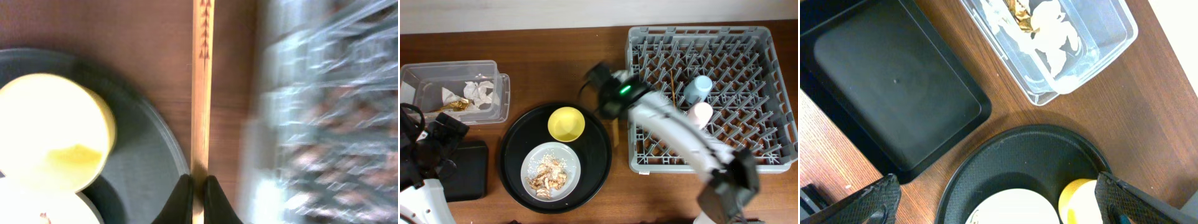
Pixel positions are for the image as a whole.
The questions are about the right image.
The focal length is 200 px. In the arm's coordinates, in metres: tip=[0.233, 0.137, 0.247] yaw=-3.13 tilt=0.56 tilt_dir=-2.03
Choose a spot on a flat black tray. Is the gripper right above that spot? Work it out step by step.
Flat black tray: at (893, 93)
Going straight down, the gripper lands at: (958, 138)
Gap right in the image ≈ -0.100 m
Gap up in the image ≈ 0.071 m
Image right, in the arm's axes = (cos(yaw), sin(yaw)) = (cos(-3.13), sin(-3.13)) = (-1.000, -0.012)
Image up, in the arm's axes = (-sin(yaw), cos(yaw)) = (0.012, -1.000)
Move = gap right × image right + gap up × image up = -0.100 × (-1.000, -0.012) + 0.071 × (0.012, -1.000) = (0.101, -0.070) m
Goal = tip + move = (0.233, 0.137) + (0.101, -0.070) = (0.334, 0.067) m
Distance to move = √(0.101² + (-0.070)²) = 0.123 m
Lined up (within 0.02 m)? 0.123 ≥ 0.02, so no
